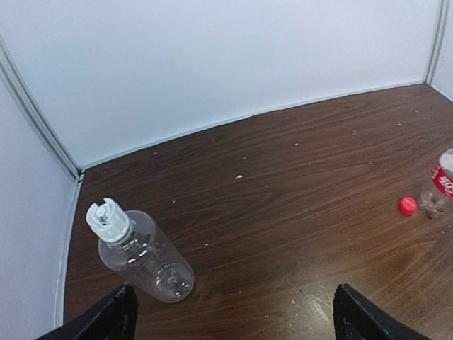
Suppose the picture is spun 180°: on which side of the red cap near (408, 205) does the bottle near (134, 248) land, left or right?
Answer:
right
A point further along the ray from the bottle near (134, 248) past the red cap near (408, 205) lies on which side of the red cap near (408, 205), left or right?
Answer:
right
